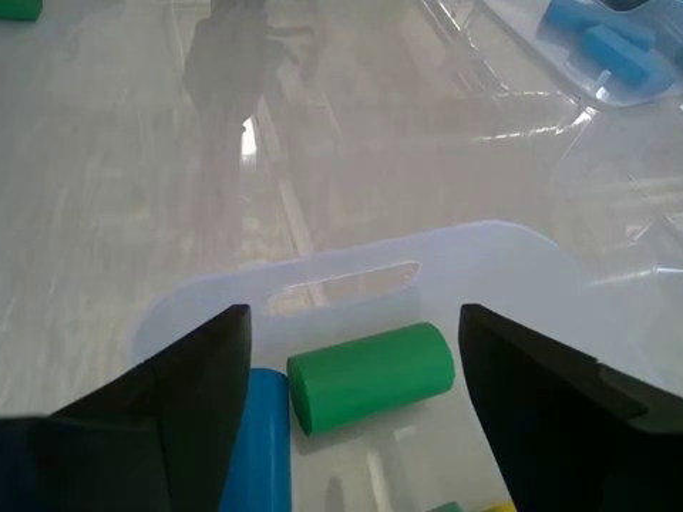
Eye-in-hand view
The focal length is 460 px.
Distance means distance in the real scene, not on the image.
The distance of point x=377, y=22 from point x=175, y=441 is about 39.8 centimetres.
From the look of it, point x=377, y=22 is 38.8 centimetres from the camera.
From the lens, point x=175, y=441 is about 6.1 centimetres away.
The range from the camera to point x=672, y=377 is 24.2 centimetres.
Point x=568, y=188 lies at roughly 31.0 centimetres from the camera.
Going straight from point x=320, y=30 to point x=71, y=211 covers 24.1 centimetres.
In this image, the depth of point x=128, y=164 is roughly 25.1 centimetres.
